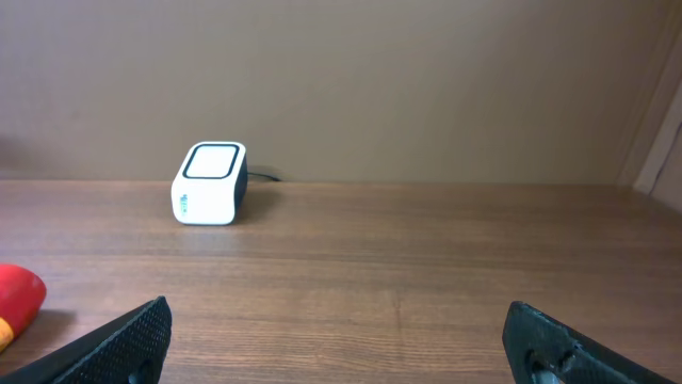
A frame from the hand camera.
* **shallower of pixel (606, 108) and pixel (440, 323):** pixel (440, 323)
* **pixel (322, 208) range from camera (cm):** 55
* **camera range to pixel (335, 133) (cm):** 61
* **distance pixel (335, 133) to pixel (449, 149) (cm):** 21
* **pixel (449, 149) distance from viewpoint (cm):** 62
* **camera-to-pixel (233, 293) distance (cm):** 37
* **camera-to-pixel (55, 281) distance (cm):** 38
